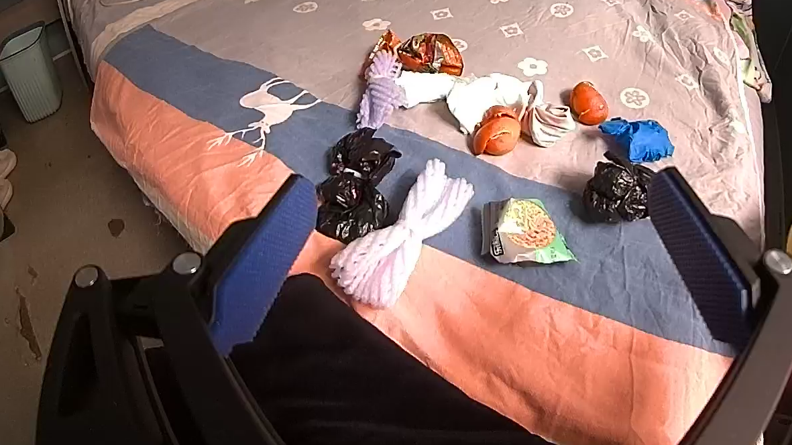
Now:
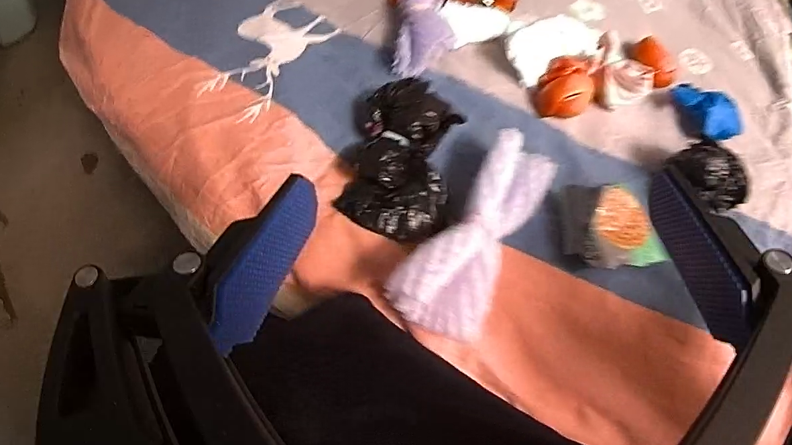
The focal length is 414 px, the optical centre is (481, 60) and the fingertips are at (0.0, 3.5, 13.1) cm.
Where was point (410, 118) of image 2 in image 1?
[361, 156]
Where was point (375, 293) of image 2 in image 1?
[326, 275]
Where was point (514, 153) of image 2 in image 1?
[437, 177]
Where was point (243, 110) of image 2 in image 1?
[242, 158]
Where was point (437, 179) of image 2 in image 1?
[381, 199]
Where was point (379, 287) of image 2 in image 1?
[331, 275]
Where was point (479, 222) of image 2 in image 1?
[403, 224]
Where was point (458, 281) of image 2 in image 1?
[383, 266]
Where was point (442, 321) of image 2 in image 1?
[369, 293]
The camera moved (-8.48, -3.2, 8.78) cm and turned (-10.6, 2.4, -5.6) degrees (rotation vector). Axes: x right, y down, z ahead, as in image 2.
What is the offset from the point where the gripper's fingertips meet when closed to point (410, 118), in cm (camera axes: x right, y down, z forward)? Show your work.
Match in image 1: (361, 156)
Lens distortion: too large to triangulate
Estimated depth: about 29.2 cm
Right of the camera = (x - centre x) * depth / focal length = (410 - 481) * 29.2 / 414 = -5.0 cm
Down from the camera = (y - centre y) * depth / focal length = (118 - 60) * 29.2 / 414 = 4.1 cm
From the fingertips = (right, down, depth) - fingertips = (-5.0, 4.1, 29.2) - (0.0, 3.5, 13.1) = (-5.0, 0.6, 16.1) cm
Between the fingers? no
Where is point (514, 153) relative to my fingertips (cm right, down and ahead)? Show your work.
Match in image 1: (437, 177)
Lens distortion: small
Corrected for the turn = (437, 177) rotated by (10.6, -2.4, 5.6) degrees = (414, 93)
Parallax in x = 414 - 514 = -100 px
Pixels from centre = 414 - 481 = -67 px
Depth = (focal length * move right - pixels from centre * move ahead) / parallax = (414 * (-8.48) - (-67) * 8.78) / (-100) = (-3510.72 - (-588.26)) / (-100) = -2922.46 / (-100) = 29.2 cm
Right of the camera: about 2.4 cm
Down from the camera: about 6.7 cm
From the fingertips = (right, down, depth) - fingertips = (2.4, 6.7, 29.2) - (0.0, 3.5, 13.1) = (2.4, 3.2, 16.1) cm
Between the fingers? no
